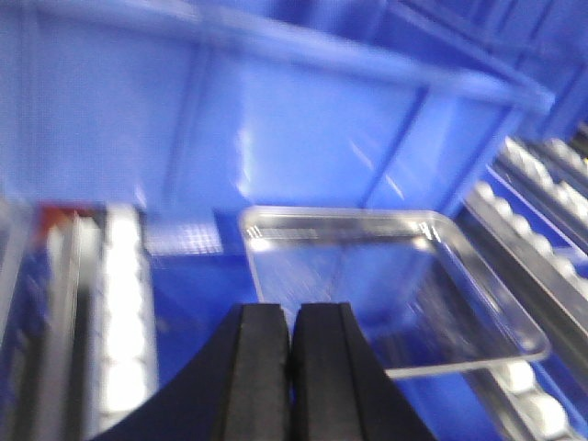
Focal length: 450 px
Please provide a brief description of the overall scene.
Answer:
The photo is a blurry view dominated by blue surfaces, with a grey-rimmed, tray-like object near the centre. Rows of pale, roller-like pieces run along the left and right sides. Dark gripper fingers are visible at the bottom edge.
I want the one farther from the camera, the point at <581, 382> or the bin at <231, 119>.
Answer:
the point at <581, 382>
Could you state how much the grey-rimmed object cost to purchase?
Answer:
Its purchase price cannot be determined from the photo.
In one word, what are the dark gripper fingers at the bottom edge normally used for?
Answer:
Grasping
